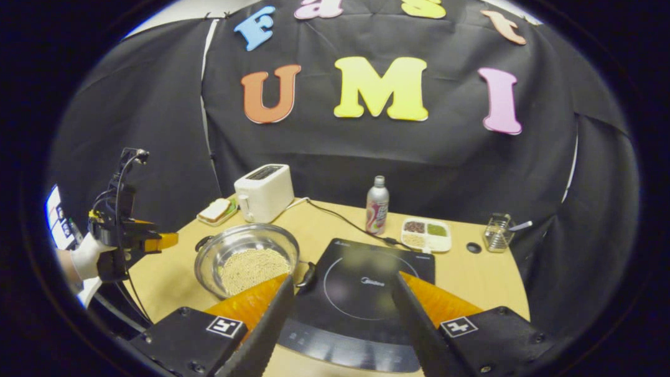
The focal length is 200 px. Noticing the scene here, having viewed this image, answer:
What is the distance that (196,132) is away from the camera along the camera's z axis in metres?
0.863

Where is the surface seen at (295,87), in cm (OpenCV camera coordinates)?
(-17.3, -49.7, 75.5)

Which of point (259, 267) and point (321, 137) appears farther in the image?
point (321, 137)

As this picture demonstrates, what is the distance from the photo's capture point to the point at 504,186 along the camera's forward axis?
0.574m

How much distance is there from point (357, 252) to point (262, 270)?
0.232m

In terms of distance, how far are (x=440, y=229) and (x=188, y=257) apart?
0.804 metres

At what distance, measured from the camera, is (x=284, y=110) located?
81.2 centimetres

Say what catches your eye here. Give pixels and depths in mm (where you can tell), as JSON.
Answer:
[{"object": "divided dish", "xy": [427, 234], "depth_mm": 551}, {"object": "pot", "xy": [247, 259], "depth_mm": 438}, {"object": "small wire basket", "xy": [498, 232]}, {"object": "induction cooktop", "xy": [370, 283], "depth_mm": 361}]

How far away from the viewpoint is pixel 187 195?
0.854 metres

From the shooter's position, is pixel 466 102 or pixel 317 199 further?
pixel 317 199

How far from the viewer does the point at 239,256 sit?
44.5 centimetres

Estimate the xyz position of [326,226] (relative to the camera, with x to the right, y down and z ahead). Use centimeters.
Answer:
(-2.7, 14.3, 65.2)

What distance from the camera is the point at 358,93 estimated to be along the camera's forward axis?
2.258 feet

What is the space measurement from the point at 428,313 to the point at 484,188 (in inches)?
29.95

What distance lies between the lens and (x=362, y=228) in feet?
2.072

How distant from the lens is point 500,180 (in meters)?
0.575

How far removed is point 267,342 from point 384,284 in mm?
343

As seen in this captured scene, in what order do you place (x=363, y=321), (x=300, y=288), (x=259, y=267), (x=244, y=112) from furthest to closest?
(x=244, y=112), (x=259, y=267), (x=300, y=288), (x=363, y=321)
